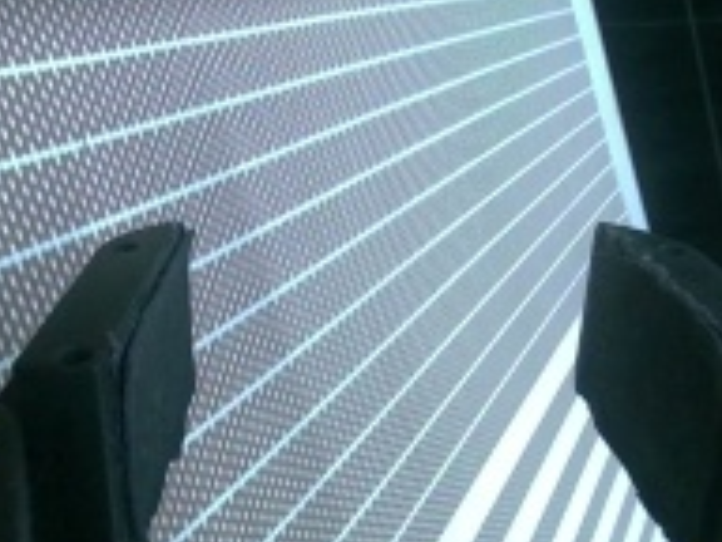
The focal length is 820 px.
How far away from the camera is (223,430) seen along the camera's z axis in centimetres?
14.4

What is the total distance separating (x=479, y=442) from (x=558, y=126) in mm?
160

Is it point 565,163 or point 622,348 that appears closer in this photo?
point 622,348

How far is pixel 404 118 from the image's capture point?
0.22 metres

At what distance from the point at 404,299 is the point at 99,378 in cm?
14.1

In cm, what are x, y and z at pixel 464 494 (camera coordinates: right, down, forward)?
(2.7, 5.9, 21.7)

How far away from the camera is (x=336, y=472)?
0.17 metres

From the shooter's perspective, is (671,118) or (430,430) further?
(671,118)

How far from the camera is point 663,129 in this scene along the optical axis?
5.345 ft

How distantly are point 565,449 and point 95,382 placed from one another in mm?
243

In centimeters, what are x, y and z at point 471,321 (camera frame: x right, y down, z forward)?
(3.2, 1.5, 23.8)

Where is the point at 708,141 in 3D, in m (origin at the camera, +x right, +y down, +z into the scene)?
(0.669, -0.250, 1.604)

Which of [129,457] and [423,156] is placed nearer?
[129,457]

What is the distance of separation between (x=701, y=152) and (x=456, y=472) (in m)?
1.56

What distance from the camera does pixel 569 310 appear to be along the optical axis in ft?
1.03

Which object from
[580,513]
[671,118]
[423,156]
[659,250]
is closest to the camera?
[659,250]

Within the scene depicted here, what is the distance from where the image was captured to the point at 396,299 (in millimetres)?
204

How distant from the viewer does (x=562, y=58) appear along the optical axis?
1.188ft

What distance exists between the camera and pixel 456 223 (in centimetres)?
24.1

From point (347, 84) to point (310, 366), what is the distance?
73mm

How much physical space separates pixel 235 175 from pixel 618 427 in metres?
0.09

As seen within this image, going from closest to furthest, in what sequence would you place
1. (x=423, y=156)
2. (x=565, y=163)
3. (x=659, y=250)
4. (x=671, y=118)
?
(x=659, y=250) < (x=423, y=156) < (x=565, y=163) < (x=671, y=118)

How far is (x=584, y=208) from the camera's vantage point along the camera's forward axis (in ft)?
1.16
